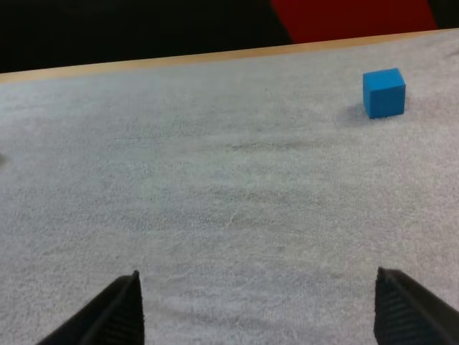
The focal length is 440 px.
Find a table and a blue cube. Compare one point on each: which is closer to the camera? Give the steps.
Table: at (178, 65), depth ≈ 72.5 cm
Blue cube: at (384, 92), depth ≈ 49.4 cm
Compare the depths: 49.4 < 72.5
Closer to the camera: blue cube
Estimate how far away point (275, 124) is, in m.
0.545
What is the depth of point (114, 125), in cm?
62.6
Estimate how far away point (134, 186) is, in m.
0.515
